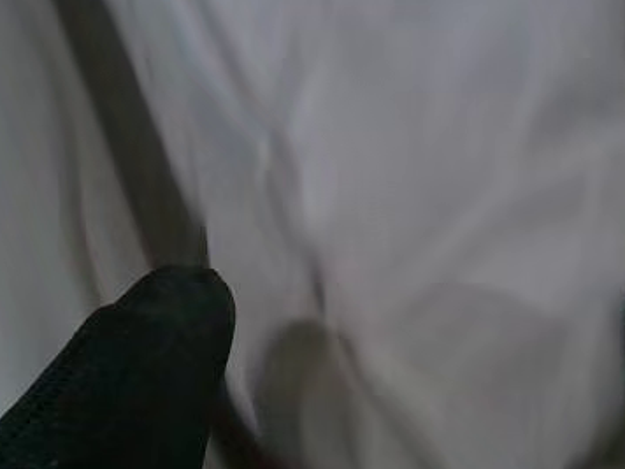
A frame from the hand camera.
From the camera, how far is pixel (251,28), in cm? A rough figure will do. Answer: 14 cm.
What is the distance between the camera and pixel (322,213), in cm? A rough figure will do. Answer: 13 cm.
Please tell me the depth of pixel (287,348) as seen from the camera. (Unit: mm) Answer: 130 mm.
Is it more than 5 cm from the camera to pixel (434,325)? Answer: Yes.
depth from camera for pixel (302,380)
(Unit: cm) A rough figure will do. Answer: 13 cm.
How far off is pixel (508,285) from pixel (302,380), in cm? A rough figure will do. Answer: 4 cm.
